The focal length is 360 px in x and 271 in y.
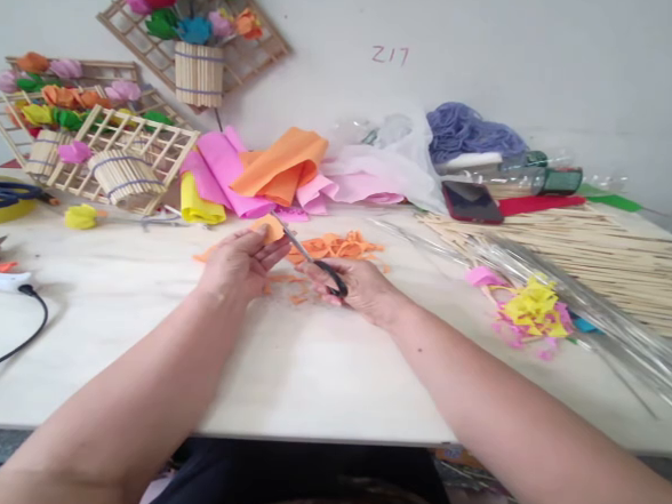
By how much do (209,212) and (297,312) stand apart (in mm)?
257

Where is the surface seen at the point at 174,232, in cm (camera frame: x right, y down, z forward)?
(-23.1, -3.6, 48.8)

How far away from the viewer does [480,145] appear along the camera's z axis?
703mm

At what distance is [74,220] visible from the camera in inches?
17.73

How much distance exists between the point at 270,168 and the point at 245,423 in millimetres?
457

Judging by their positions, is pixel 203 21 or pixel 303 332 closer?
pixel 303 332

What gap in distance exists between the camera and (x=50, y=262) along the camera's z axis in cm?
39.5

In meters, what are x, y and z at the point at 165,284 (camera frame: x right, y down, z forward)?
(-0.196, 0.050, 0.387)

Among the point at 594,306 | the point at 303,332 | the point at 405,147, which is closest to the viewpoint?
the point at 303,332

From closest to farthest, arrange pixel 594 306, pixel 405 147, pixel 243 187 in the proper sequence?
pixel 594 306
pixel 243 187
pixel 405 147

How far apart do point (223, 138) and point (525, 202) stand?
548 millimetres

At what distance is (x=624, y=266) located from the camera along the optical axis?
518 mm

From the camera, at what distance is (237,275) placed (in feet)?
1.10

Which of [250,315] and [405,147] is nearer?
[250,315]

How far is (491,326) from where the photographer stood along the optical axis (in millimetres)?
391

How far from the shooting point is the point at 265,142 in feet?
2.35

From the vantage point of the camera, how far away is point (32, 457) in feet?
0.56

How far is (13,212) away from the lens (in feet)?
1.58

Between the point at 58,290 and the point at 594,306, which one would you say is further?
the point at 594,306

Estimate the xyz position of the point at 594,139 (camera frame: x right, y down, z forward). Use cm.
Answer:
(50.7, -29.3, 80.1)

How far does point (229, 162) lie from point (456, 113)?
16.12 inches

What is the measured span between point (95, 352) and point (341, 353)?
0.739 ft

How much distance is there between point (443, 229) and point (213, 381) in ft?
1.45
